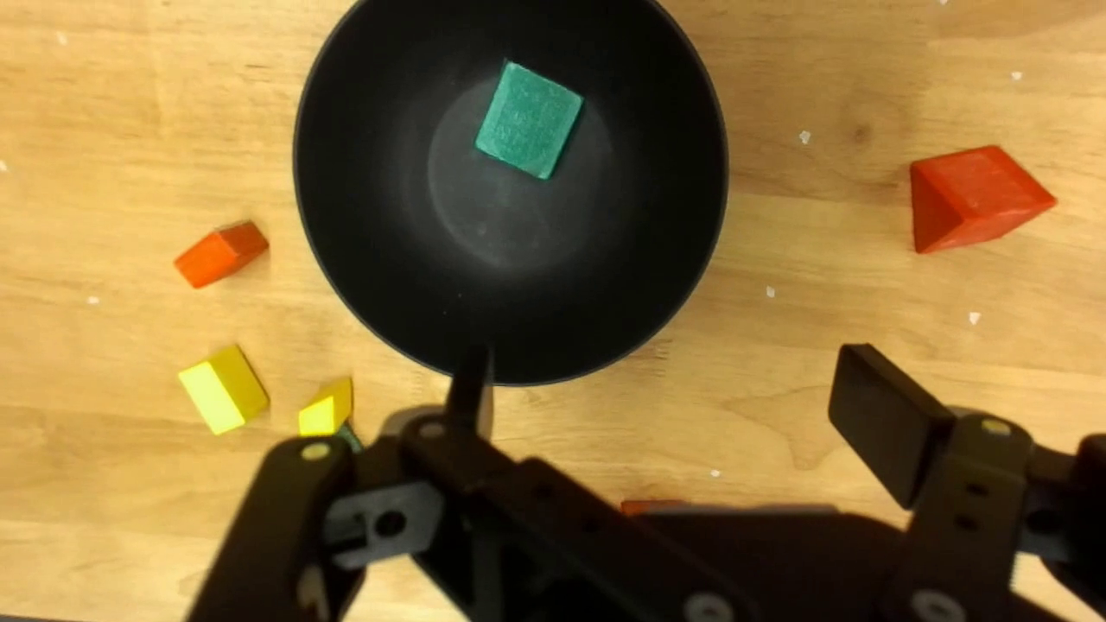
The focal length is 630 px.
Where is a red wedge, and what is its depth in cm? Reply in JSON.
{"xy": [975, 194], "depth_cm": 27.9}
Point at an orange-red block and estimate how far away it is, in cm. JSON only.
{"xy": [221, 254], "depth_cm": 29.3}
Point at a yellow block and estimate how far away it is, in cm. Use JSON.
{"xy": [225, 389], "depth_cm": 31.9}
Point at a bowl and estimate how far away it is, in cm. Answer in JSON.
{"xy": [510, 232], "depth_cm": 31.5}
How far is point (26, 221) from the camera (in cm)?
32.6
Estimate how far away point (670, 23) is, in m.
0.229
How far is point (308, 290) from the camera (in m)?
0.332
